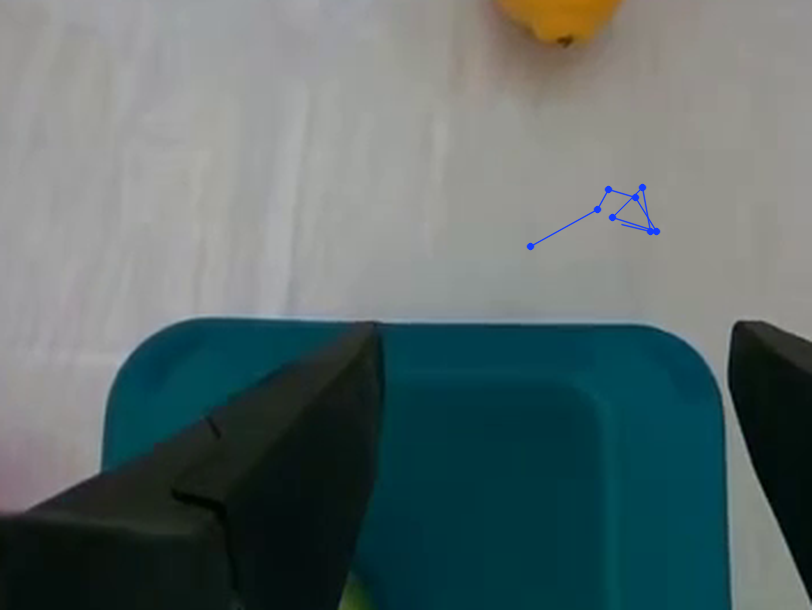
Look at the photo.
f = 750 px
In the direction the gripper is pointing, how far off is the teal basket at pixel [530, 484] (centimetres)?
7.9
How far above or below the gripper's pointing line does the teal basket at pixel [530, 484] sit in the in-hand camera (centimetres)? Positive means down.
8.3
